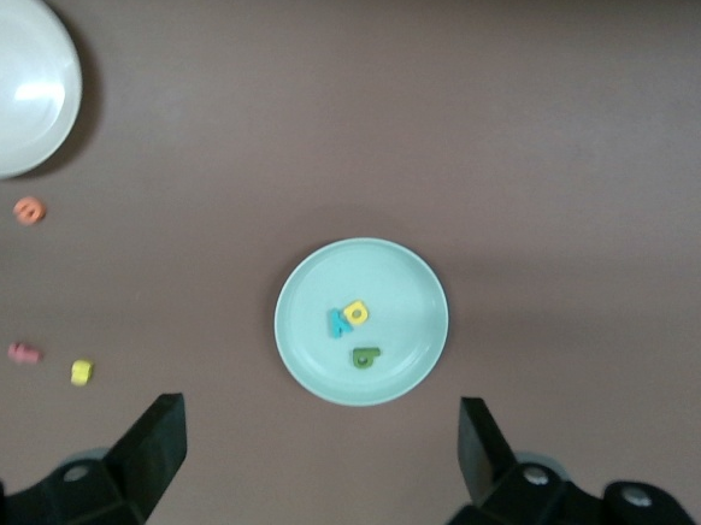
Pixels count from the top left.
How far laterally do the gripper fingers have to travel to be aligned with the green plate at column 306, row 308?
1.8 in to the left.

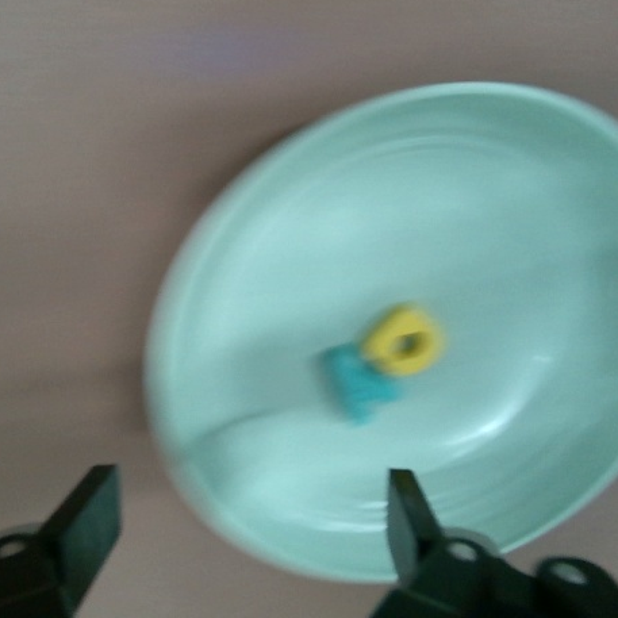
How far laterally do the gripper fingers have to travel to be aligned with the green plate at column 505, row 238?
3.6 in to the right.

